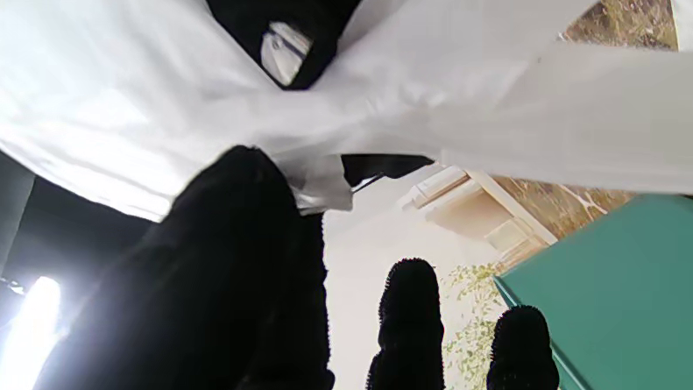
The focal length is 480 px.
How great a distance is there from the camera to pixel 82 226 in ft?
11.033

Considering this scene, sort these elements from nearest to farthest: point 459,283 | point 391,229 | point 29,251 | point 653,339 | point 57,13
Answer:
point 57,13 < point 653,339 < point 459,283 < point 391,229 < point 29,251

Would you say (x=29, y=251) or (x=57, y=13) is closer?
(x=57, y=13)

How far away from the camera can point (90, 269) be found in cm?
321.7

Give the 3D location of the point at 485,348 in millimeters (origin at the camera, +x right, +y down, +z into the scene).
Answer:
(227, 249, 744)

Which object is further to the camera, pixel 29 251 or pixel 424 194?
pixel 29 251

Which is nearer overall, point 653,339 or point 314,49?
point 314,49

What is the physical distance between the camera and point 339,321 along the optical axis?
0.981 m

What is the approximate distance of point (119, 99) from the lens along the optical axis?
0.114 m

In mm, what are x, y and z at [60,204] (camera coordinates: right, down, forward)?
(-1925, 76, 3354)

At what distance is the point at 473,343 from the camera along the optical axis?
2.508ft

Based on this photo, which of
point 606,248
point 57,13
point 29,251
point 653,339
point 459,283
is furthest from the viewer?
point 29,251

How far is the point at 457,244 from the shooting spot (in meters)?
0.937

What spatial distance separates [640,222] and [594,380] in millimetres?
141

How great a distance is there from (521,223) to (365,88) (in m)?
0.778

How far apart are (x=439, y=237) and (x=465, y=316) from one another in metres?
0.219

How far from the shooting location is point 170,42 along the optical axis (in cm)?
11.1

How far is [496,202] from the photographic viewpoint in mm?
962

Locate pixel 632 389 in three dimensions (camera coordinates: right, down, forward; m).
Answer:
(0.144, 0.097, 0.222)

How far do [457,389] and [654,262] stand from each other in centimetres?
51.7

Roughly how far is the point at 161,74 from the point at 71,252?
11.725ft

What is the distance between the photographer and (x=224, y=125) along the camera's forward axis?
0.114 m

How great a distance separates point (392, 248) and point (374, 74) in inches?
37.58
